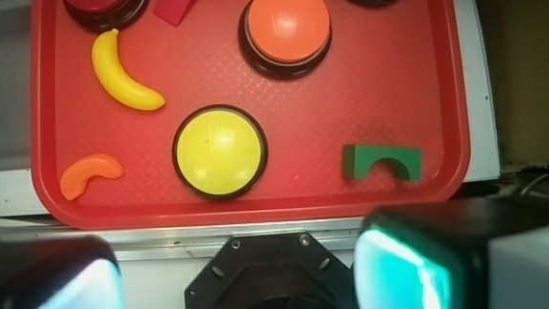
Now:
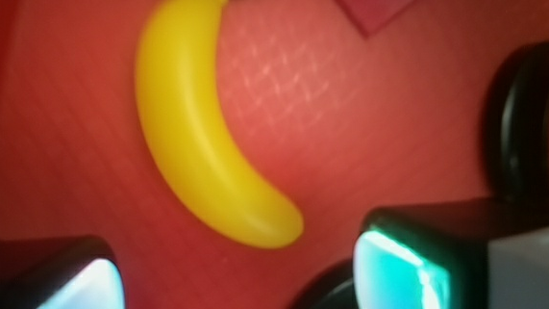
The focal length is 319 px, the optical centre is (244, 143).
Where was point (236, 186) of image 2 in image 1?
[126, 84]
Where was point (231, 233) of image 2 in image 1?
[130, 102]
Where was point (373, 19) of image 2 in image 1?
[173, 19]
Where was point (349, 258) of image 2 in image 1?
[191, 111]
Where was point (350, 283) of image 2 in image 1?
[186, 116]
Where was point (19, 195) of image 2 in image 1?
[64, 116]
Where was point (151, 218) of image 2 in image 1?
[110, 112]
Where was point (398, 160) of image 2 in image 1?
[201, 68]
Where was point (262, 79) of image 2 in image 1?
[138, 53]
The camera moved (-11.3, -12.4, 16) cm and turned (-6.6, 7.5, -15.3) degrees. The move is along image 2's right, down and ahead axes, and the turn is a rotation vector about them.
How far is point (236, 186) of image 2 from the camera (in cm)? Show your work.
In image 1: (126, 84)
Lens distortion: small
With the camera's turn undone = (126, 84) rotated by (6.6, -7.5, 15.3) degrees = (98, 3)
Parallax in y = 3 - 186 = -183 px
Pixels from centre = 3 - 143 = -140 px
Depth = (focal length * move down - pixels from centre * move ahead) / parallax = (319 * (-12.4) - (-140) * 16) / (-183) = (-3955.6 - (-2240)) / (-183) = -1715.6 / (-183) = 9.4 cm
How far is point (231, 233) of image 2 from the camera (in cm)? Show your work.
In image 1: (130, 102)
Lens distortion: small
With the camera's turn undone = (130, 102) rotated by (6.6, -7.5, 15.3) degrees = (98, 24)
Parallax in y = 24 - 233 = -209 px
Pixels from centre = 24 - 143 = -119 px
Depth = (focal length * move down - pixels from centre * move ahead) / parallax = (319 * (-12.4) - (-119) * 16) / (-209) = (-3955.6 - (-1904)) / (-209) = -2051.6 / (-209) = 9.8 cm
